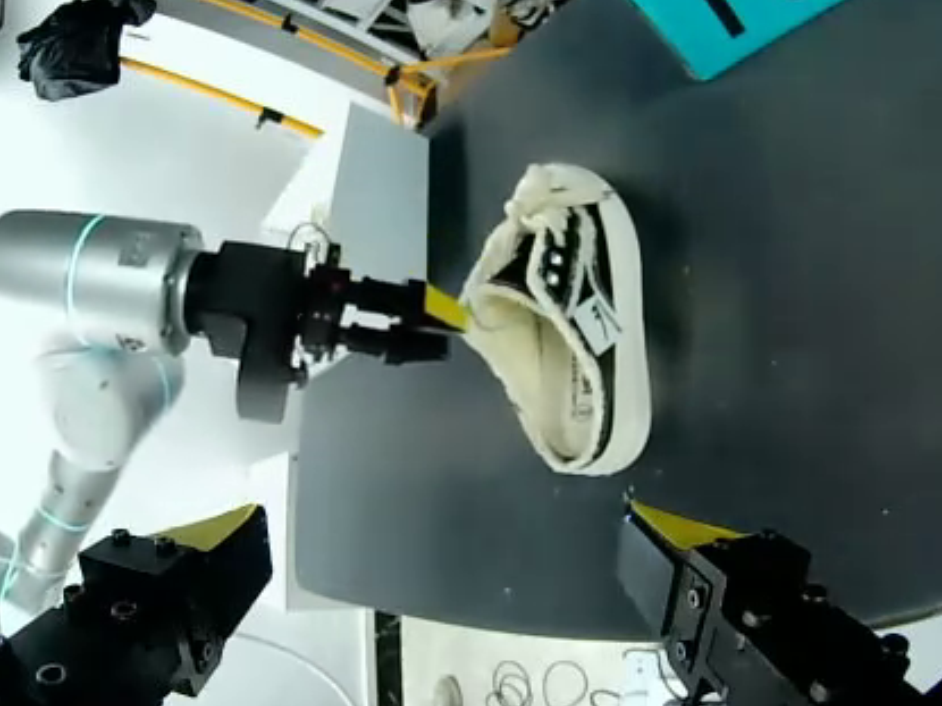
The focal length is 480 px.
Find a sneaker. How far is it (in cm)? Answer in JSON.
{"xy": [552, 289], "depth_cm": 28.9}
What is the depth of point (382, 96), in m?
2.221
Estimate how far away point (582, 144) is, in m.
0.424
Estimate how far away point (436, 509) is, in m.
0.470
